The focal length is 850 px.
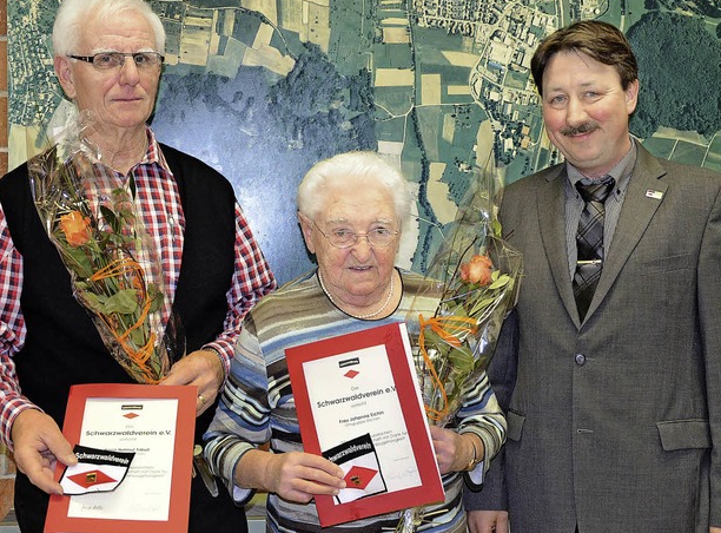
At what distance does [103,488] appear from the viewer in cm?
167

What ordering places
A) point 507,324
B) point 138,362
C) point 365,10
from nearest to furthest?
point 138,362 → point 507,324 → point 365,10

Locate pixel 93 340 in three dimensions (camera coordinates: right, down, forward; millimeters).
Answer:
(-608, 168, 1933)

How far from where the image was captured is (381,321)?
188cm

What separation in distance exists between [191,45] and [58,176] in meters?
0.96

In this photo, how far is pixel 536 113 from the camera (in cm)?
282

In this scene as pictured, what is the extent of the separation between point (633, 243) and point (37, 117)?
1801 millimetres

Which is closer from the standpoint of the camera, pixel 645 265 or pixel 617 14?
pixel 645 265

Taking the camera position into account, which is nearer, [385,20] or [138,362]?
[138,362]

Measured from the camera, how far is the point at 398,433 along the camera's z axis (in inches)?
66.6

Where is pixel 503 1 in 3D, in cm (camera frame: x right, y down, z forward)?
(47, -86, 278)

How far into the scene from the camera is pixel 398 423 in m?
1.70

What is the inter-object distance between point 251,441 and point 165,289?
15.6 inches

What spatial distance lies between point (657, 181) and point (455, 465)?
92 centimetres

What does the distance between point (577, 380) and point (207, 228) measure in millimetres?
979

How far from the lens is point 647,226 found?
210 cm

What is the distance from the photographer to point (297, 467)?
1.67 m

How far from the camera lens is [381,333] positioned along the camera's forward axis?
1.72 meters

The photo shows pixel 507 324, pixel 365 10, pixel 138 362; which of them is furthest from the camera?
pixel 365 10

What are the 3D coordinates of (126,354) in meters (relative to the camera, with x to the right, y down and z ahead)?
(-0.50, 0.19, 1.83)

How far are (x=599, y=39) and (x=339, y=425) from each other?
117 cm

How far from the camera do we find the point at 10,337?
6.36ft

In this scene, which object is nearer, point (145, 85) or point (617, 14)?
point (145, 85)
